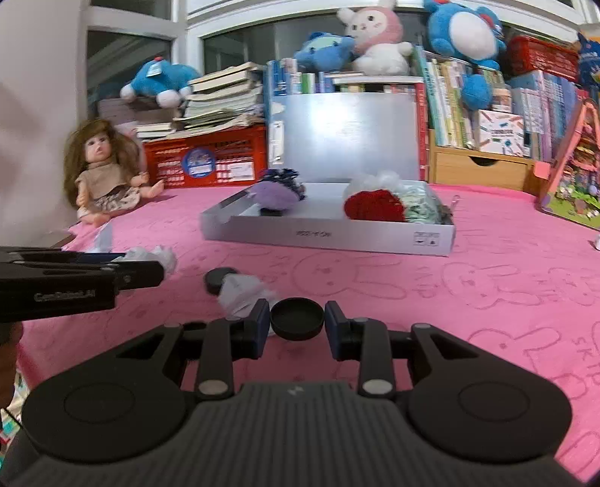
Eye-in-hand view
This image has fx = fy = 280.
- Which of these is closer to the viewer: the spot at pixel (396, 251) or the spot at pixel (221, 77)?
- The spot at pixel (396, 251).
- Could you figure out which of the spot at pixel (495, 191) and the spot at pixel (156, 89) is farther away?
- The spot at pixel (156, 89).
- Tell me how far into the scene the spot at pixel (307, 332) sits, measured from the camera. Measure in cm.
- Around 12.7 cm.
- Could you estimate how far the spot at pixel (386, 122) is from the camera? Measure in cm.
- Around 54.4 cm.
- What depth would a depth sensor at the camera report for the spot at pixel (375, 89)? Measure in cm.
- Around 55.5 cm.
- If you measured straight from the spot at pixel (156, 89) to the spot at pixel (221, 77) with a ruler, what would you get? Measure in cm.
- Around 18.4 cm.
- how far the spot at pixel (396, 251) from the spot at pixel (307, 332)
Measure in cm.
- Around 19.0 cm.
